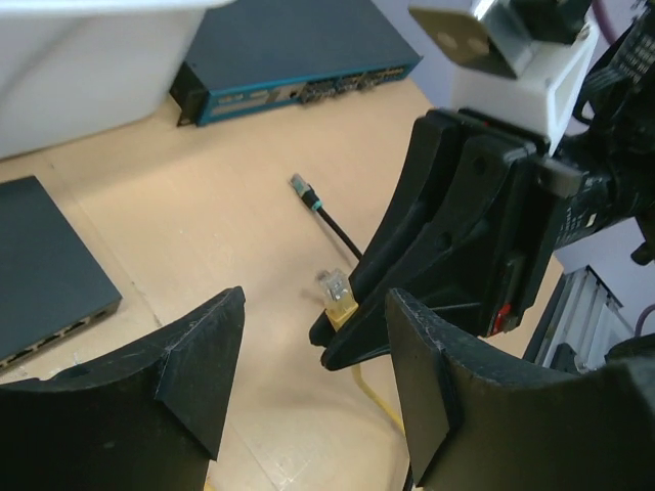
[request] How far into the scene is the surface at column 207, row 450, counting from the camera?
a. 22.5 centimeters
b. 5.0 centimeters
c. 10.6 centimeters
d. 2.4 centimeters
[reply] c.
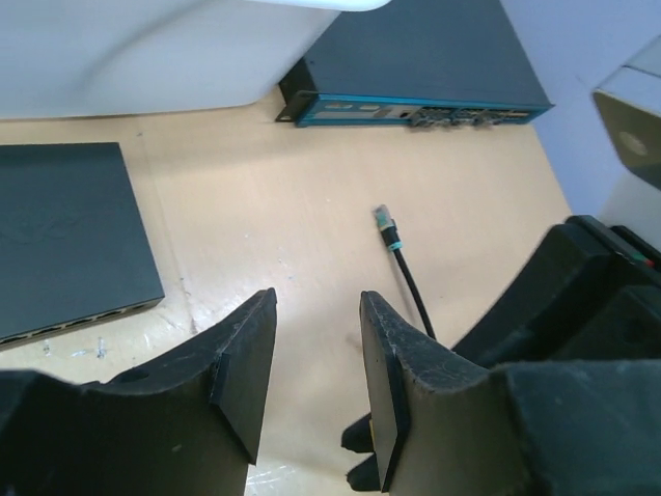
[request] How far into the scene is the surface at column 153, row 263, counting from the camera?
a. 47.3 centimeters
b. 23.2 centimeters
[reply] b.
